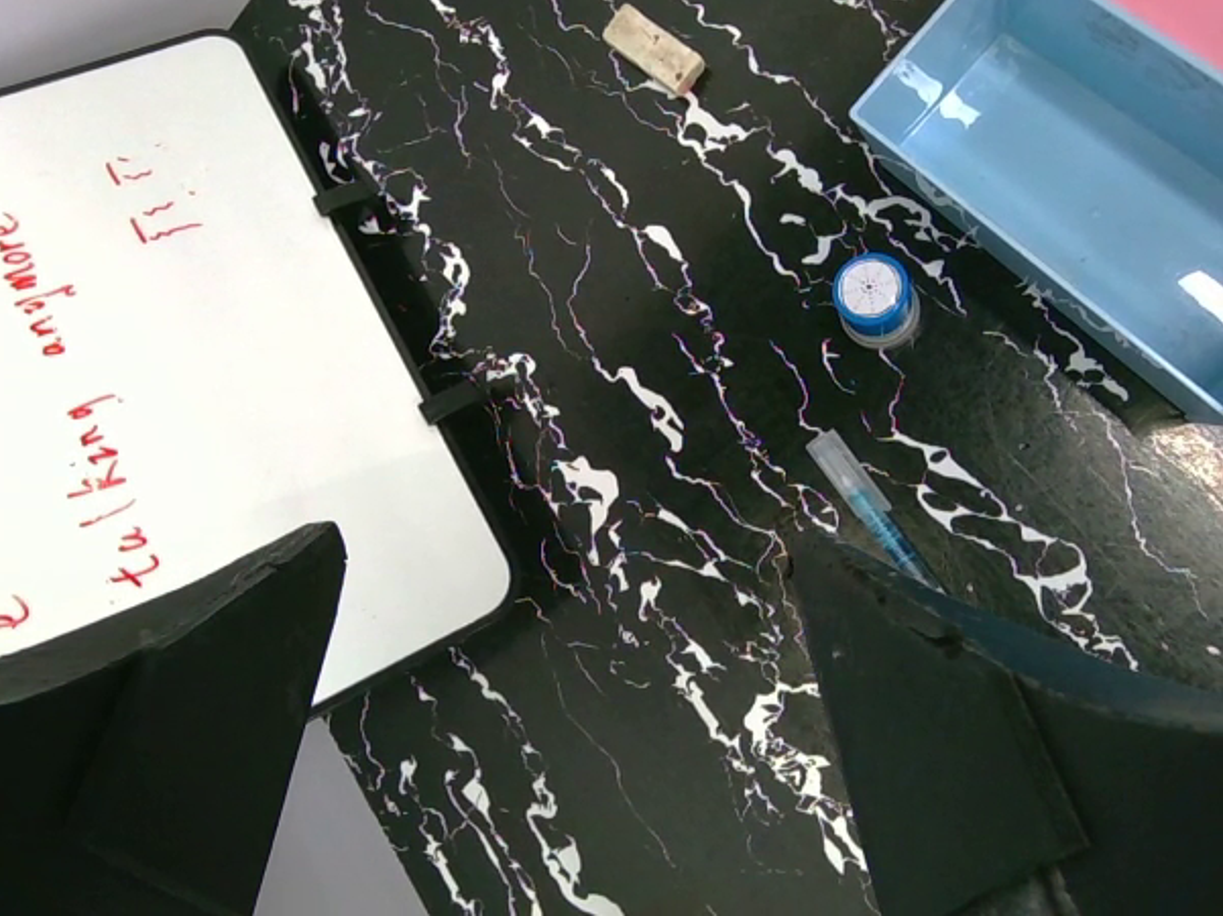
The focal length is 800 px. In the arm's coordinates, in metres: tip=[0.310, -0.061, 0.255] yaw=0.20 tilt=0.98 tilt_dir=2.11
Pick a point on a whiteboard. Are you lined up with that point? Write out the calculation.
Whiteboard: at (127, 347)
Spot straight below the gripper: (801, 495)
Error right in the picture ≈ -0.332 m
Error up in the picture ≈ 0.072 m
Picture right, in the arm's axes = (cos(yaw), sin(yaw)) = (cos(0.20), sin(0.20)) = (0.980, 0.199)
Picture up, in the arm's axes = (-sin(yaw), cos(yaw)) = (-0.199, 0.980)
Move = error right × picture right + error up × picture up = -0.332 × (0.980, 0.199) + 0.072 × (-0.199, 0.980) = (-0.340, 0.004) m
New position = tip + move = (0.310, -0.061) + (-0.340, 0.004) = (-0.030, -0.057) m
Distance to move = √((-0.340)² + 0.004²) = 0.340 m
Lined up (within 0.02 m)? 0.340 ≥ 0.02, so no
